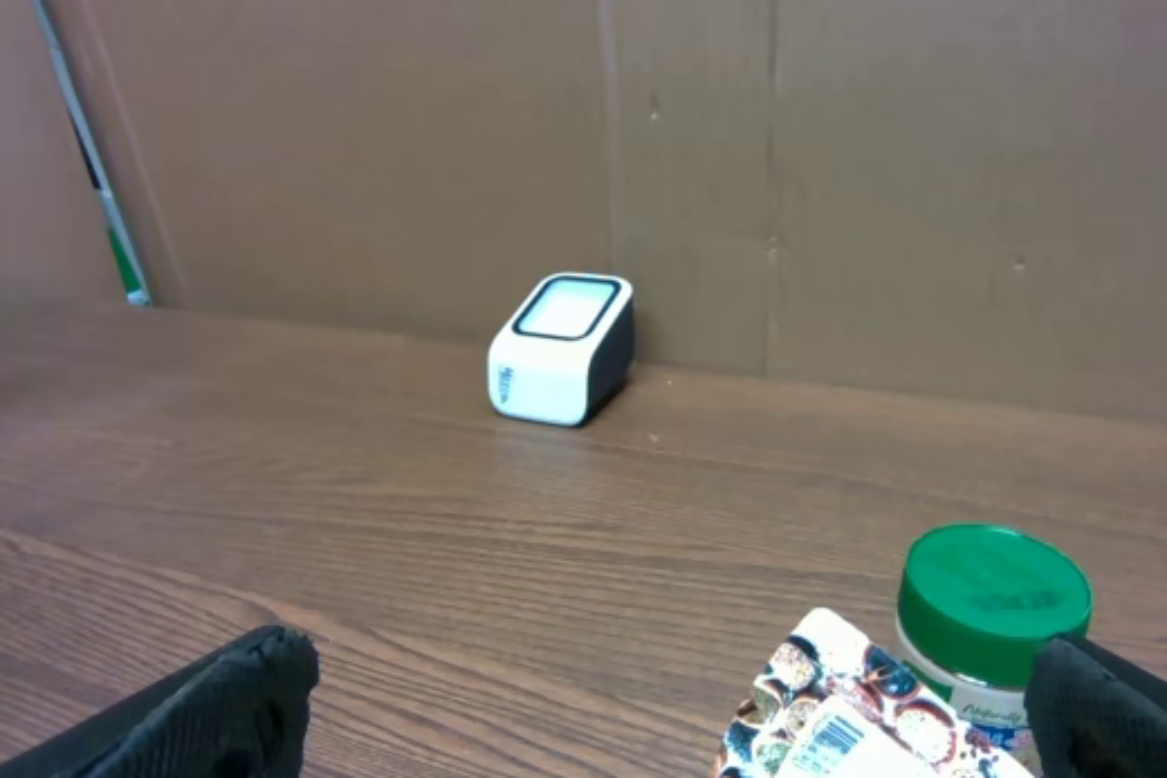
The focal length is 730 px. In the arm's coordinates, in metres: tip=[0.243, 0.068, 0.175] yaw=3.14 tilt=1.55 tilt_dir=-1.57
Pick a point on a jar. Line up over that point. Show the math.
Jar: at (997, 595)
Where the gripper would land: below the image
Gap right in the image ≈ 0.111 m
Gap up in the image ≈ 0.136 m
Image right, in the arm's axes = (cos(yaw), sin(yaw)) = (cos(3.14), sin(3.14)) = (-1.000, 0.002)
Image up, in the arm's axes = (-sin(yaw), cos(yaw)) = (-0.002, -1.000)
Move = gap right × image right + gap up × image up = 0.111 × (-1.000, 0.002) + 0.136 × (-0.002, -1.000) = (-0.111, -0.136) m
Goal = tip + move = (0.243, 0.068) + (-0.111, -0.136) = (0.132, -0.068) m
Length of the move = √((-0.111)² + (-0.136)²) = 0.176 m
Lined up already (within 0.02 m)? 0.176 ≥ 0.02, so no
